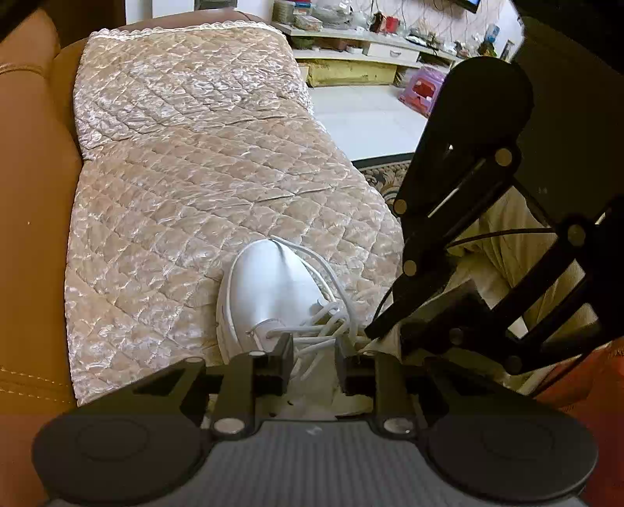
How far does the camera sit from the spot at 383,243 in centimeters?
Around 41.0 centimeters

The spot at 73,229 and the spot at 201,343: distance in centimeters?
Around 29.5 centimeters

By how much does the camera's distance to the spot at 288,229 exceed its distance to the spot at 534,314 in centimeters?
Around 15.1 centimeters

How much is the distance from the spot at 407,415 to the spot at 534,314 in centimeters?
Around 27.4 centimeters

Is the spot at 188,232 or the spot at 201,343 the nearer one?
The spot at 201,343

Could you estimate how far the spot at 407,415 is from the camera in centimeters?
Around 6.2 centimeters

Tell me the distance between the spot at 188,232 and the spot at 383,243. [centimeters]
Around 27.3 centimeters

What's the camera depth reading for the spot at 73,229 in centimeters?
Around 33.1 centimeters

